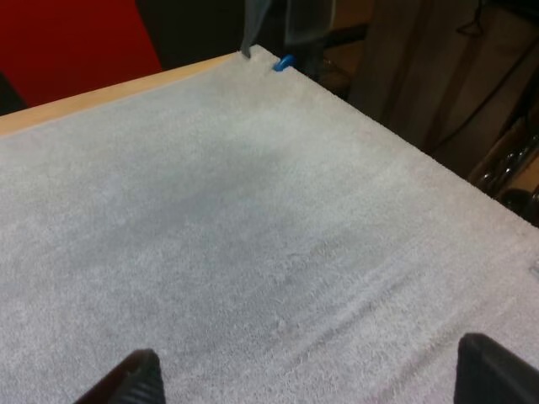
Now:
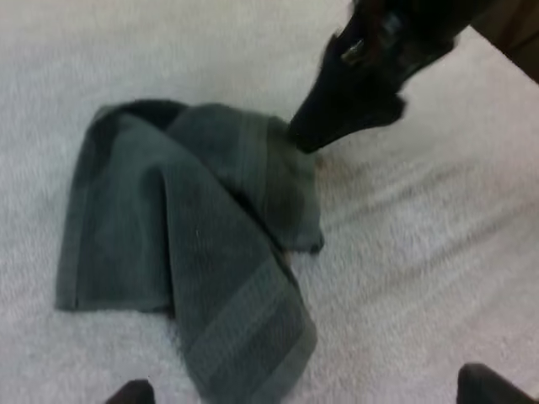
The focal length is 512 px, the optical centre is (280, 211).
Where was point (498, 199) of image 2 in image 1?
[454, 302]
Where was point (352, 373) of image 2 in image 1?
out of view
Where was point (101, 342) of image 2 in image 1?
out of view
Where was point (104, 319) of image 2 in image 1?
out of view
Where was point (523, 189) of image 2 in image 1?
[474, 289]
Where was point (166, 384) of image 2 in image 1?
out of view
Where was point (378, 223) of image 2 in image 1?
[344, 345]
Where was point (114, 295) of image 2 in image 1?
out of view
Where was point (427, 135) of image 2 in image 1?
[377, 248]
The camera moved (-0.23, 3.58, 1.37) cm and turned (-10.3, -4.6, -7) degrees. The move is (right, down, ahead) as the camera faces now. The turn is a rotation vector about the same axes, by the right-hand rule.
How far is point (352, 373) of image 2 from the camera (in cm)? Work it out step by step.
In image 1: out of view, so can't triangulate
Depth by eye ≈ 39.4 cm
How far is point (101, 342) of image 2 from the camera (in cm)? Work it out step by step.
In image 1: out of view, so can't triangulate
Depth by eye ≈ 36.9 cm
